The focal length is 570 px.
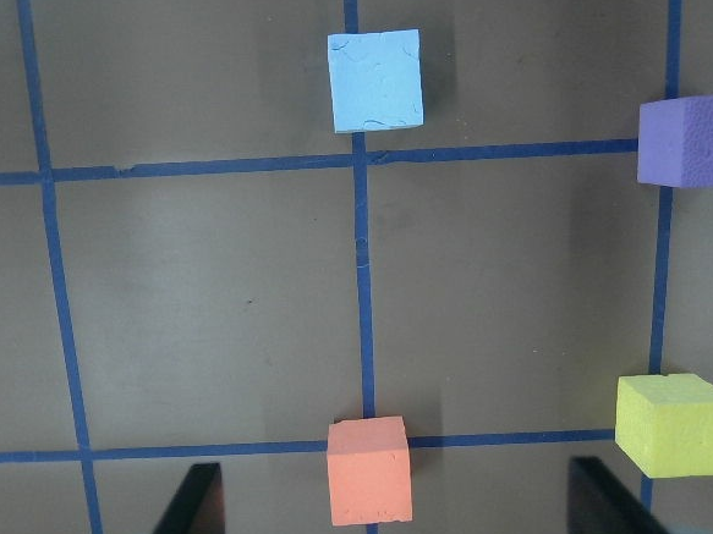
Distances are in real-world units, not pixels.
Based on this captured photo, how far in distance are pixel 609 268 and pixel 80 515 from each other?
0.49 meters

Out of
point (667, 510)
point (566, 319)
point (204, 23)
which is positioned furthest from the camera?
point (667, 510)

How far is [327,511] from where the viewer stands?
49.3cm

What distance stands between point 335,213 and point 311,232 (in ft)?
0.08

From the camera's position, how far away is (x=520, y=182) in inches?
17.31

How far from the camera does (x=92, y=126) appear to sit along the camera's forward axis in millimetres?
432

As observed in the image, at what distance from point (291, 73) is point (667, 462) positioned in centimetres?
39.8

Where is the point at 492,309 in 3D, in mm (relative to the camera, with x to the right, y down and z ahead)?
(109, 34, 459)

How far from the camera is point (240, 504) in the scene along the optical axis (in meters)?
0.49

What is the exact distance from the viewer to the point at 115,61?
1.387 ft

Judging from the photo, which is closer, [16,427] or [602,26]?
[602,26]

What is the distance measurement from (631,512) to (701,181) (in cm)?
32.9

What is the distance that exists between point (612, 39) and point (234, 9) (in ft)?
0.91

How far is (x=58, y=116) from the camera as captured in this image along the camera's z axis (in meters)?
0.43

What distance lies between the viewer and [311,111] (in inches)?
16.94

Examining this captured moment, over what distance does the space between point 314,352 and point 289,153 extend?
161 millimetres

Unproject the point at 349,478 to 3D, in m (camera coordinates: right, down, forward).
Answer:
(-0.005, 0.156, 0.419)

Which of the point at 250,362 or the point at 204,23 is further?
the point at 250,362

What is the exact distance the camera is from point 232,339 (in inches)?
18.26

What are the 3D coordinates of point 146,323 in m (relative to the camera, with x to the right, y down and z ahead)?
(-0.171, 0.046, 0.462)

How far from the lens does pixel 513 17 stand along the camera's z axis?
417 millimetres

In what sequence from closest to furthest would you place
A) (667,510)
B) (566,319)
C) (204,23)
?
(204,23) < (566,319) < (667,510)

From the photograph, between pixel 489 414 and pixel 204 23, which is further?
pixel 489 414
